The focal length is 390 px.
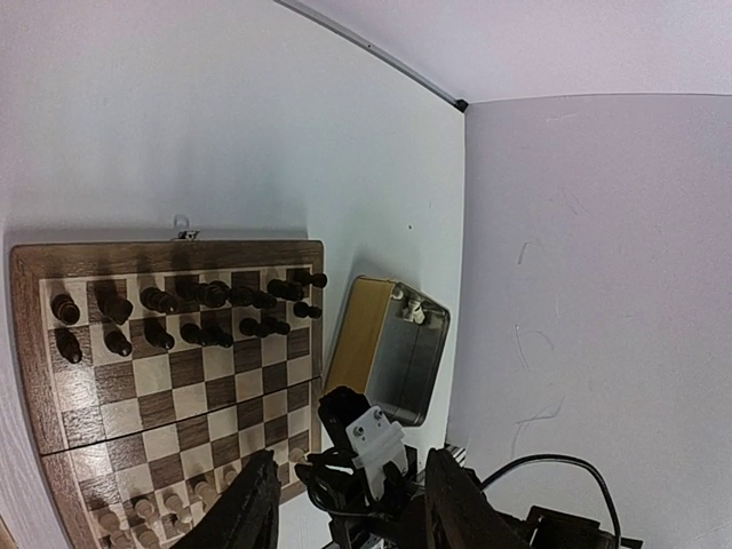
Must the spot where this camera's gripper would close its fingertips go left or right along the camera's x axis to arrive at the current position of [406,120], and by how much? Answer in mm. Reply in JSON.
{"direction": "right", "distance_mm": 77}

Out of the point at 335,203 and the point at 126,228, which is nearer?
the point at 126,228

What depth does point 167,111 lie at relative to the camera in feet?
0.905

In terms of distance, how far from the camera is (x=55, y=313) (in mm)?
202

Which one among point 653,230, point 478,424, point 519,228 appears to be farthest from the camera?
point 478,424

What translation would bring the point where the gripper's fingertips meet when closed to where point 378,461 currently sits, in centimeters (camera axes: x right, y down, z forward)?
(1.8, 10.0, 18.9)

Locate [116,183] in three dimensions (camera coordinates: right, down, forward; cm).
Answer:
(-17.9, -6.3, 25.0)

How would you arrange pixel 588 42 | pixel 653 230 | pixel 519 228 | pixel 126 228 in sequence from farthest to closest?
pixel 519 228
pixel 653 230
pixel 588 42
pixel 126 228

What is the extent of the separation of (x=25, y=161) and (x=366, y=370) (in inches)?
15.00

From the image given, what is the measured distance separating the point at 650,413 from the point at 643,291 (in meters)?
0.233

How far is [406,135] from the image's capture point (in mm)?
553

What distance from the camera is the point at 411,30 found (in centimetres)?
45.3

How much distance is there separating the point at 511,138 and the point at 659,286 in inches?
15.49

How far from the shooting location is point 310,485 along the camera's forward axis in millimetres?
310

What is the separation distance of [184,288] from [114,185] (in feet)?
0.315

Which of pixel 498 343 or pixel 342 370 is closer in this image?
pixel 342 370

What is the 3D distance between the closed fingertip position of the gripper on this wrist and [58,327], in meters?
0.225

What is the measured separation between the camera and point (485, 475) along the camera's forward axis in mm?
757

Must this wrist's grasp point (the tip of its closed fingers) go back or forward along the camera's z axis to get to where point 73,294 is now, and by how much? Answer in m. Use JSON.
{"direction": "forward", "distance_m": 0.119}

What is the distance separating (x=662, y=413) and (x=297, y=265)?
0.698m

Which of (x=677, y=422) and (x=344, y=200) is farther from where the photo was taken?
(x=677, y=422)

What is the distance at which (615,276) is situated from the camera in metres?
0.589

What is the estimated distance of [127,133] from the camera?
9.93 inches

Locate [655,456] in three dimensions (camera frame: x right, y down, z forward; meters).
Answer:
(0.577, 0.362, 0.532)

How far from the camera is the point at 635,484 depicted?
0.553 meters

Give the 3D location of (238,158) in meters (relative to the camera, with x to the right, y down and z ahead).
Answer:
(-0.107, -0.100, 0.337)

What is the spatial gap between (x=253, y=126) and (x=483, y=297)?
1.869ft
